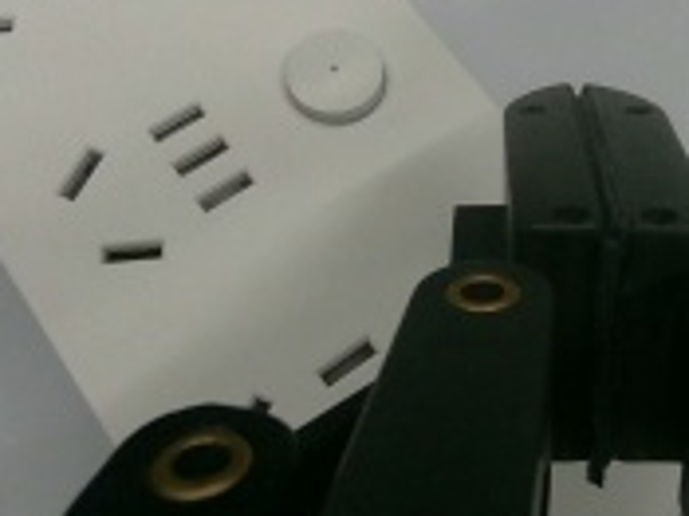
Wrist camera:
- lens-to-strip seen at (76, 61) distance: 13.2 cm.
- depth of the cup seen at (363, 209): Not in the image.
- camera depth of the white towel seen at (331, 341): Not in the image.
